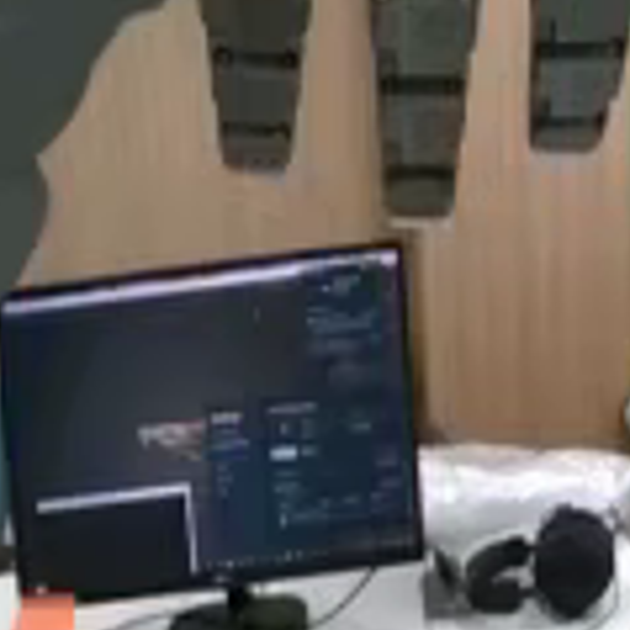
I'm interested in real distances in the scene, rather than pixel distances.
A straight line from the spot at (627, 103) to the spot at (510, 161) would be forty-eight centimetres long.
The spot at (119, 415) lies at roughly ninety-six centimetres from the camera.
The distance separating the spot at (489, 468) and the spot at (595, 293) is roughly one hundred seventy-five centimetres.
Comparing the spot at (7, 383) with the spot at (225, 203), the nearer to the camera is the spot at (7, 383).
